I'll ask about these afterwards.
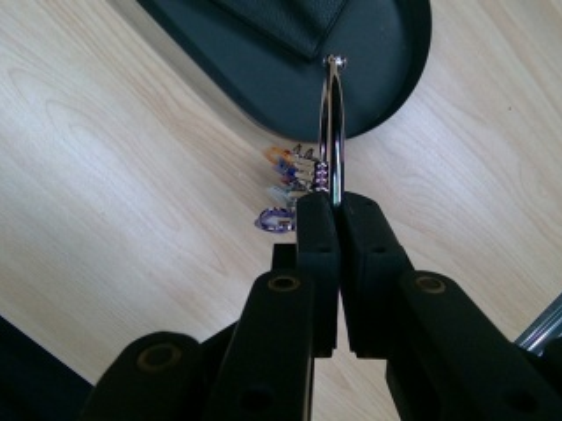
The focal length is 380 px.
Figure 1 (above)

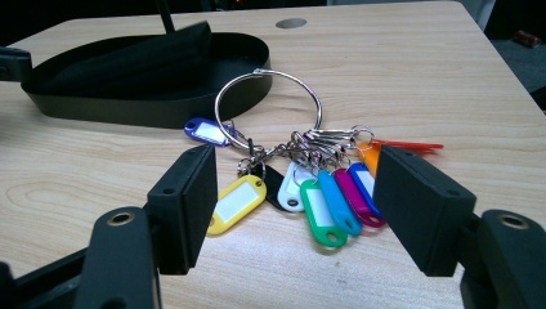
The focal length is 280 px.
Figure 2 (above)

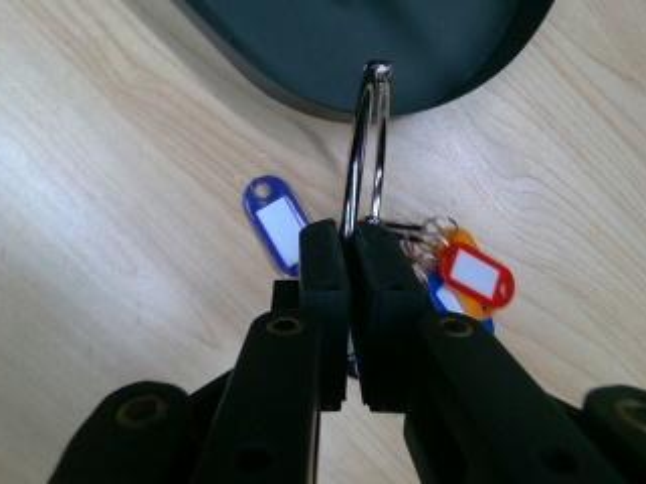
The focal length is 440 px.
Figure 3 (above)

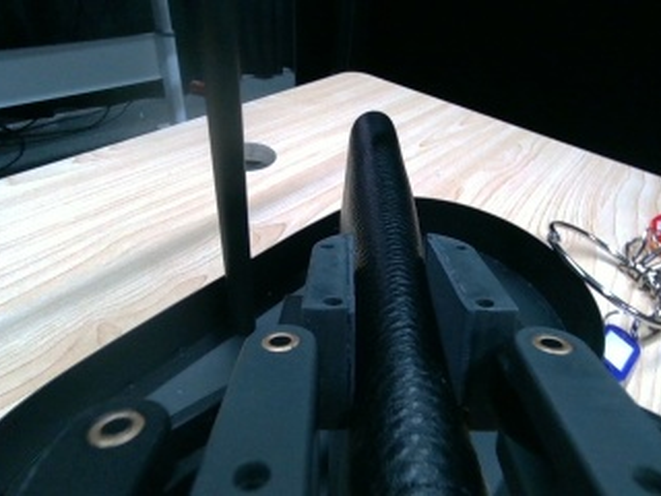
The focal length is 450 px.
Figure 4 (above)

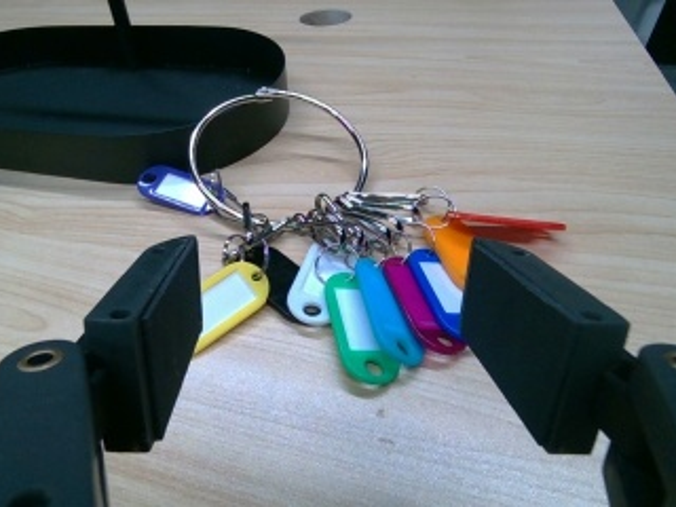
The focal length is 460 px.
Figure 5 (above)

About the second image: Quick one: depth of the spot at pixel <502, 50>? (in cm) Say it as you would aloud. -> One hundred fifty-seven centimetres.
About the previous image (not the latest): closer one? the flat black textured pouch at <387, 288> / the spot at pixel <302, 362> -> The spot at pixel <302, 362>.
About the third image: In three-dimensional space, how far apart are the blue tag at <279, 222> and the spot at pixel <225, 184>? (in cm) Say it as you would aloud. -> Three centimetres.
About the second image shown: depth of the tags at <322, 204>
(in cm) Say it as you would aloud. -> Seventeen centimetres.
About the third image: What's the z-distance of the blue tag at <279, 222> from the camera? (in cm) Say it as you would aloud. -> Nineteen centimetres.
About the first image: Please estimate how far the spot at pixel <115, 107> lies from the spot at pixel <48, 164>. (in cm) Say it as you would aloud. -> Six centimetres.
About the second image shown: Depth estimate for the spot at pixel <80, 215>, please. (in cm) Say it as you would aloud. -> Nineteen centimetres.
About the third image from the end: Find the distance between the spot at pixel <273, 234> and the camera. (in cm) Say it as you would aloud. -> Nineteen centimetres.
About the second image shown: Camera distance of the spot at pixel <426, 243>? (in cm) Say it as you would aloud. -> Seven centimetres.
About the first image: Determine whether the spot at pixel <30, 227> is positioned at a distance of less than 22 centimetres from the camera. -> No.
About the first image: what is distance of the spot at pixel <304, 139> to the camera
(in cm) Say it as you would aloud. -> Twenty-eight centimetres.
